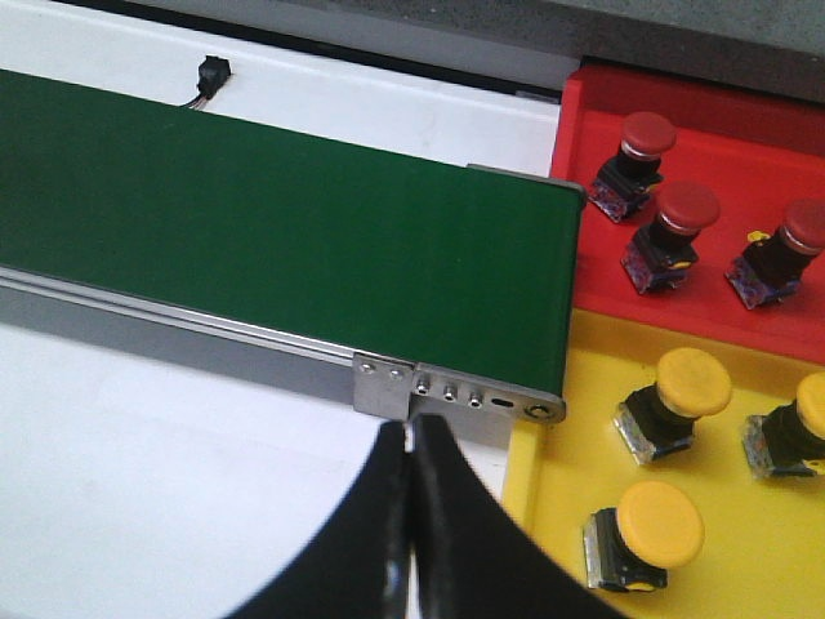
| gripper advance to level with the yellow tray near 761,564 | 18 centimetres |
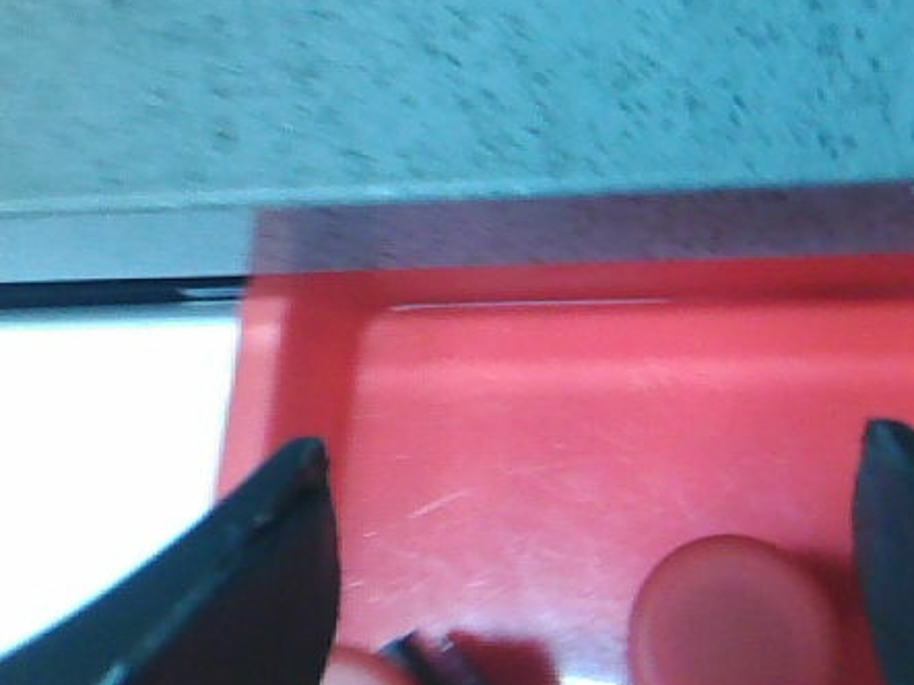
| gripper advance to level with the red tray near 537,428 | 14 centimetres |
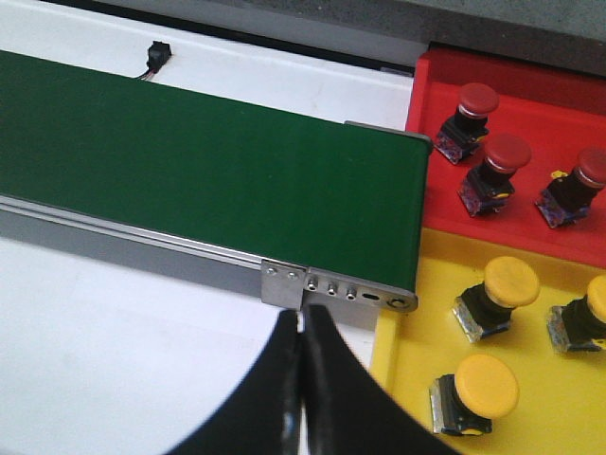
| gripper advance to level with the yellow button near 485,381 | 13 centimetres |
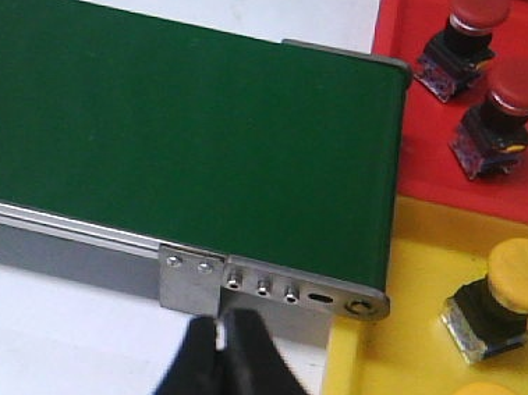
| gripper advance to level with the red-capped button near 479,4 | 34 centimetres |
